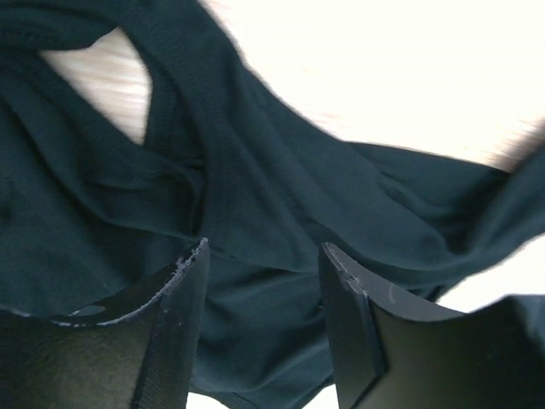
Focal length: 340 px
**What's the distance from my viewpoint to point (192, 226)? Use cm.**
18.4 centimeters

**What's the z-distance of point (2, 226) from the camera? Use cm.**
15.5 centimeters

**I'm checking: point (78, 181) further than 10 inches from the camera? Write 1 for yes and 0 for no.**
0

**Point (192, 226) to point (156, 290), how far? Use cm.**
9.8 centimeters

